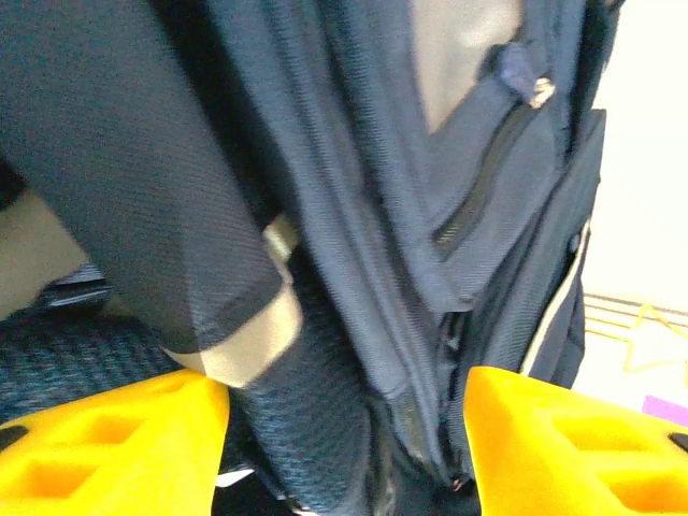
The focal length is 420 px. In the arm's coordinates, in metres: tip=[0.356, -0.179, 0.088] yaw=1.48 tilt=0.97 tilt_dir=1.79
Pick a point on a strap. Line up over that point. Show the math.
Strap: pixel (253, 339)
Going straight down, the gripper lands at: (314, 373)
Error right in the picture ≈ -0.017 m
Error up in the picture ≈ 0.015 m
Picture right, in the arm's axes = (cos(yaw), sin(yaw)) = (cos(1.48), sin(1.48)) = (0.091, 0.996)
Picture up, in the arm's axes = (-sin(yaw), cos(yaw)) = (-0.996, 0.091)
Move = error right * picture right + error up * picture up = -0.017 * (0.091, 0.996) + 0.015 * (-0.996, 0.091) = (-0.016, -0.016) m
Goal = tip + move = (0.356, -0.179) + (-0.016, -0.016) = (0.340, -0.195) m
Length of the move = sqrt((-0.016)^2 + (-0.016)^2) = 0.023 m
Lined up to begin with (within 0.02 m)? 0.023 >= 0.02, so no
